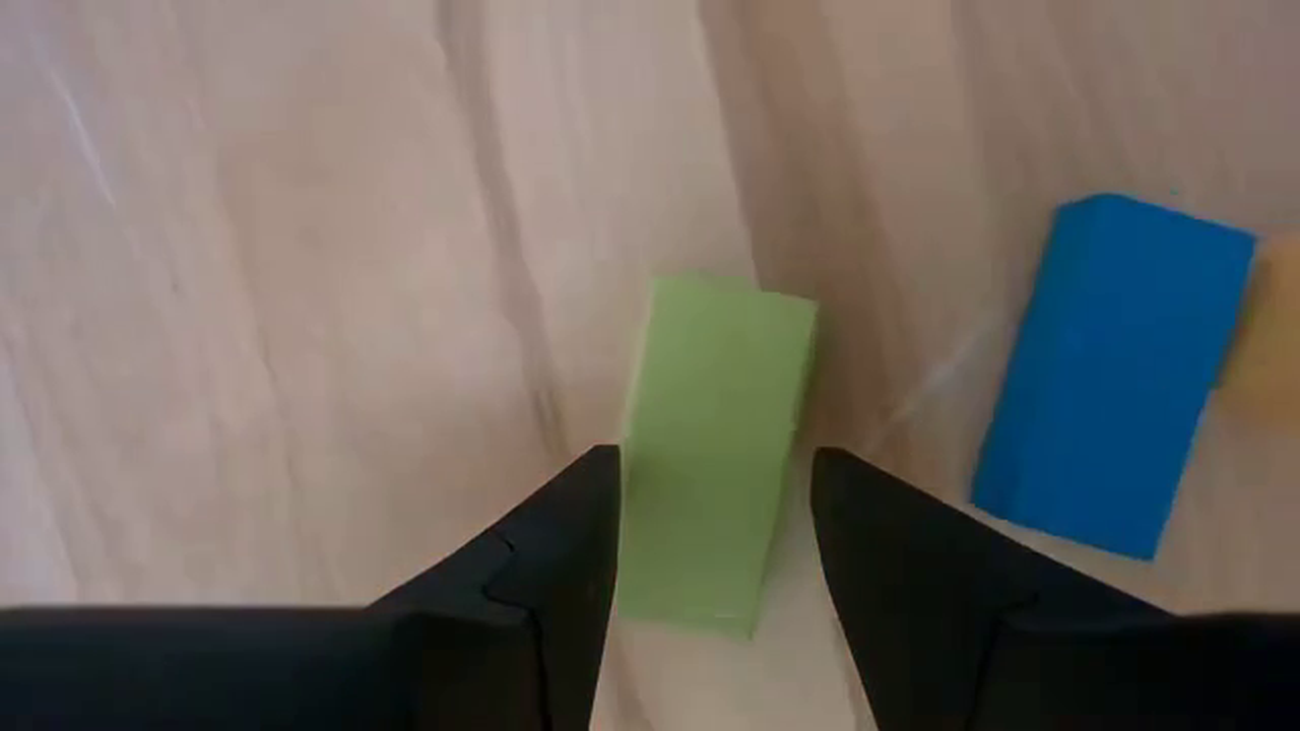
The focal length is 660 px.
Query: xyz of the blue bar relative to the camera, in mm, axes x right, y down, z forward.
Result: (78, 1, 113)
